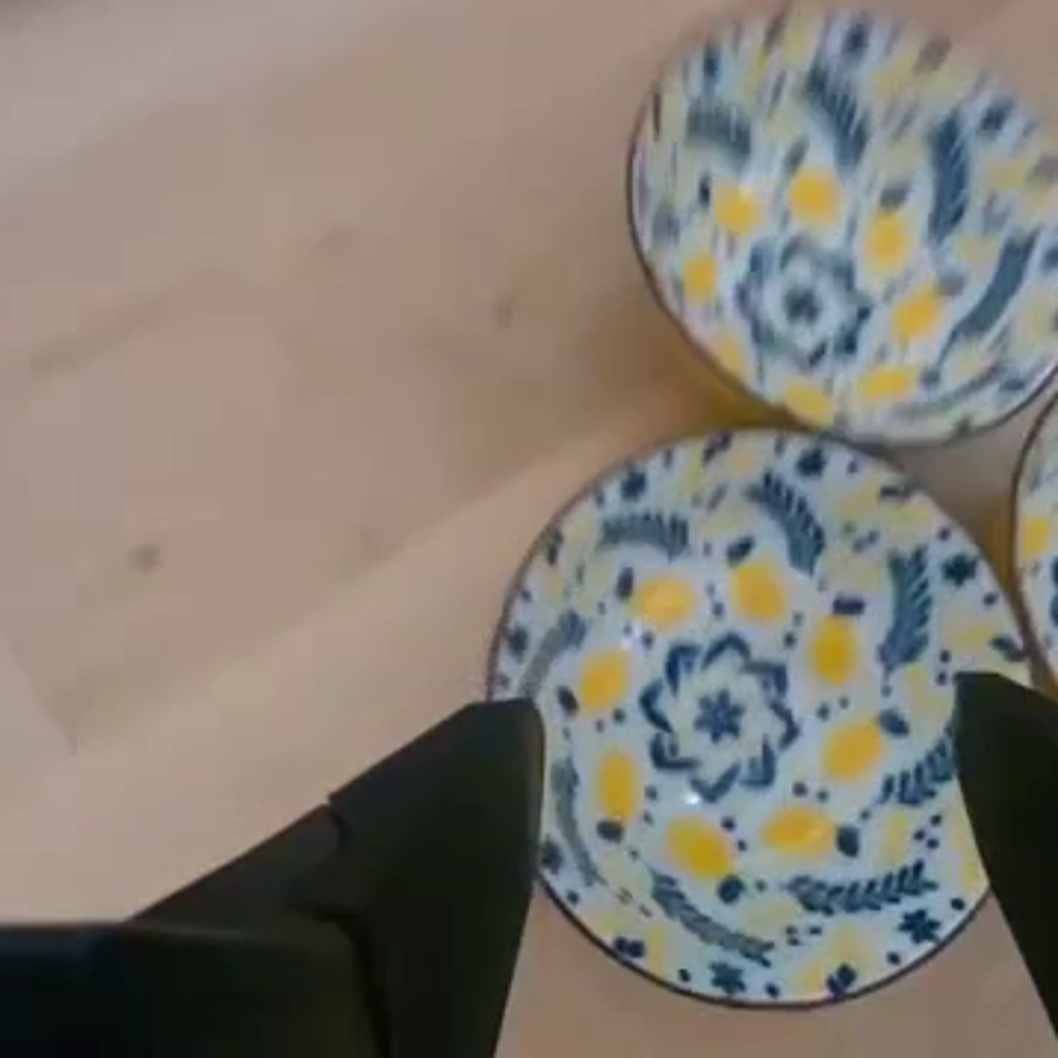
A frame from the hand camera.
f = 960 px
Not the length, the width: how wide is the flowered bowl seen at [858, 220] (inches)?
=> 4.7 in.
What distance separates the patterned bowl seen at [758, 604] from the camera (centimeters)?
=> 24.9 cm.
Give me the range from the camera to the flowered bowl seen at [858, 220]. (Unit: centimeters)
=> 28.0 cm.
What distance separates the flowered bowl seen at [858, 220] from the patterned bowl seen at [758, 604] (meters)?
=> 0.119 m.
